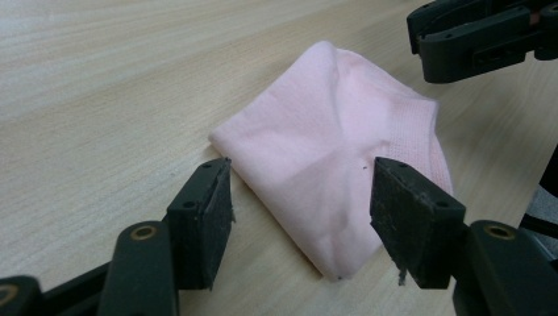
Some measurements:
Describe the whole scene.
A pale pink piece of folded fabric lies on a light wood-grain tabletop. Two black gripper fingers reach in from the bottom of the view, one on each side of the fabric's near corner. Another black mechanical part comes in from the upper right.
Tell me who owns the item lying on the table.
I can't tell from the photo who owns it.
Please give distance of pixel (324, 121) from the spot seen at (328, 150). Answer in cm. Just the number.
1.6
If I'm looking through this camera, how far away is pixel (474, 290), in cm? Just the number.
6.0
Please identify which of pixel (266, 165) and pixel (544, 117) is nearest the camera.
pixel (266, 165)
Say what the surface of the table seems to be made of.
It seems to be made of light wood or a wood-look laminate.
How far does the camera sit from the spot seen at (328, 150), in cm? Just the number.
11.3
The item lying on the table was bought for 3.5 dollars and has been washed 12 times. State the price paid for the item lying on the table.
3.5 dollars
